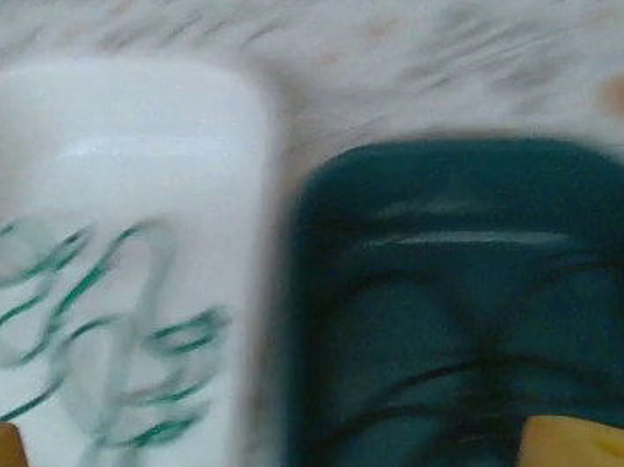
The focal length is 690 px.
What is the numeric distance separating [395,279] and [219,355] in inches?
3.63

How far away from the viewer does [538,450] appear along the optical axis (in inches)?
3.61

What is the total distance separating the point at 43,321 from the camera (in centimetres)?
33.8

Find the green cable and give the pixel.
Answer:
[94,346]

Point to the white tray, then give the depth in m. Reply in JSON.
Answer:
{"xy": [228, 136], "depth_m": 0.368}

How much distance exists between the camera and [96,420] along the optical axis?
312 mm

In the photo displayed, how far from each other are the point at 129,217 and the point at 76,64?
0.085 meters

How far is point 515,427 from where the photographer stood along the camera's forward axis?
0.302 m

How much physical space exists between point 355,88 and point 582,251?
160 millimetres

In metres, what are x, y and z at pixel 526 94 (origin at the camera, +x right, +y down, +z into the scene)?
(0.125, -0.081, 0.406)

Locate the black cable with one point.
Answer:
[406, 411]

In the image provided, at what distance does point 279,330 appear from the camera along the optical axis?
0.265 m

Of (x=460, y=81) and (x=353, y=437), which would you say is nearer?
(x=353, y=437)

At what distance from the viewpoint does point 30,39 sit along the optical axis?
0.449m

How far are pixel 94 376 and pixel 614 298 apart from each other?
24.4 cm

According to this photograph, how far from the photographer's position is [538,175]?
12.29 inches

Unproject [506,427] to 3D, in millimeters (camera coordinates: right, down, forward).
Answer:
(82, 82, 302)

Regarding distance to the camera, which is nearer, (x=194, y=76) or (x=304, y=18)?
(x=194, y=76)

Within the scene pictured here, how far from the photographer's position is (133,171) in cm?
38.1

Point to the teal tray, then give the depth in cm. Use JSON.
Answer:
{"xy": [492, 221], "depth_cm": 33.8}

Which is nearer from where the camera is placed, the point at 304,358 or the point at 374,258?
the point at 304,358
